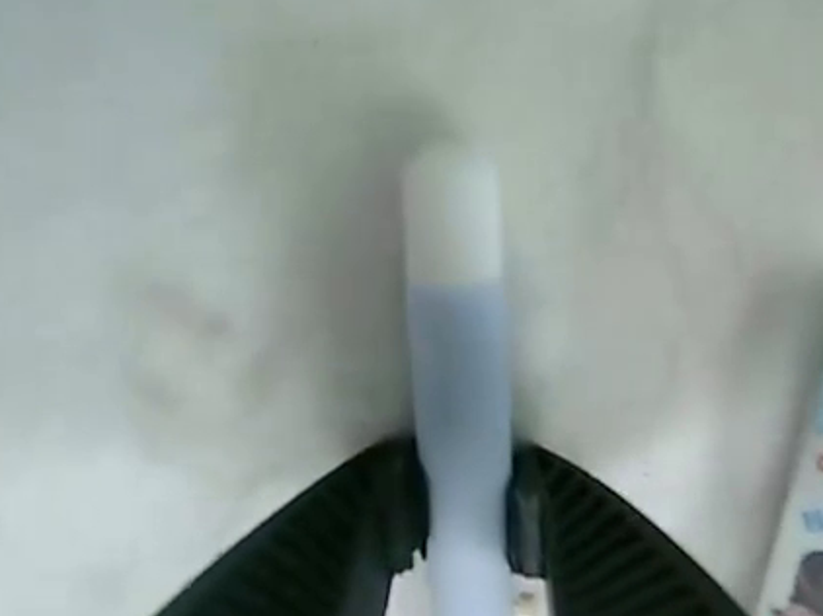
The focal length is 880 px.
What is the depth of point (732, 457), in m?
0.153
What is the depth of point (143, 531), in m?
0.142
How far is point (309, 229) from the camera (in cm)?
12.5
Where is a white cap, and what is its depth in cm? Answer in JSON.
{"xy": [453, 201], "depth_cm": 12.1}
